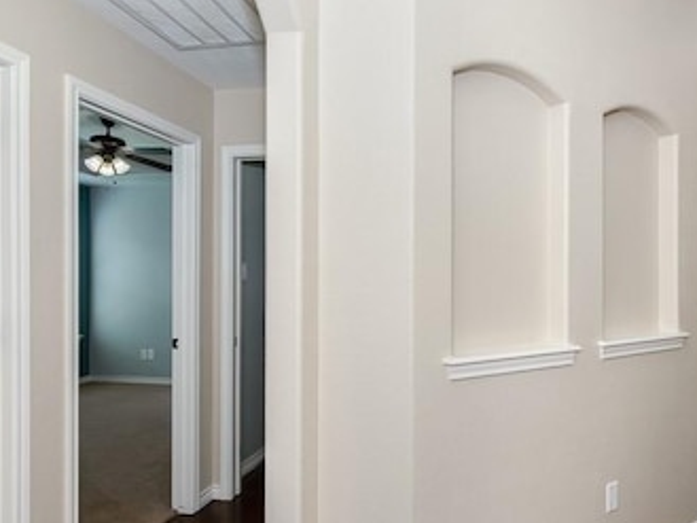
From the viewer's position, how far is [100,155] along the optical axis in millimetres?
5272

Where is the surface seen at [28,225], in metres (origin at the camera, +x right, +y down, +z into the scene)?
(-1.19, -0.13, 2.38)

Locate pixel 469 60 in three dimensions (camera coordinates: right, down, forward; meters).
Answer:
(0.41, -0.68, 2.17)

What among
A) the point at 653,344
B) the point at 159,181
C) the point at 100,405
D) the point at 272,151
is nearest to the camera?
the point at 272,151

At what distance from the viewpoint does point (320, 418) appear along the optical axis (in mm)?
2057

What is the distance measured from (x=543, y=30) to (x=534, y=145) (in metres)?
0.42

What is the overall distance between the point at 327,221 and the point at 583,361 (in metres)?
1.24

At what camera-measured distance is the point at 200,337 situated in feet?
12.2

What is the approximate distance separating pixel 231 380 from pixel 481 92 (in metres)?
2.37

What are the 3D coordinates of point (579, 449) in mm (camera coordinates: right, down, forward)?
(927, 759, 2509)

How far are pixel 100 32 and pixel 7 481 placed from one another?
1.92 meters

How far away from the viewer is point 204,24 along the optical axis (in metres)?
2.94

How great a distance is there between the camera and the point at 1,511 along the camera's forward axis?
2.31 m

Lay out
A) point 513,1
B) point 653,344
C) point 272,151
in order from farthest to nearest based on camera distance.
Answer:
point 653,344 > point 513,1 > point 272,151

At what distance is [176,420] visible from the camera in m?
3.68

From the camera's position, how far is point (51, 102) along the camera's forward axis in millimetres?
2554

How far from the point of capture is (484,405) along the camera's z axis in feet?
7.18

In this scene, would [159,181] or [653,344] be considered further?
[159,181]

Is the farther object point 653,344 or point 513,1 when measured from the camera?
point 653,344

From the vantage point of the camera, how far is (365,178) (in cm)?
203

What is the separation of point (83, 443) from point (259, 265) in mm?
2285

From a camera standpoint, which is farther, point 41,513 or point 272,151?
point 41,513

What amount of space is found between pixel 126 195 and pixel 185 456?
5260 millimetres
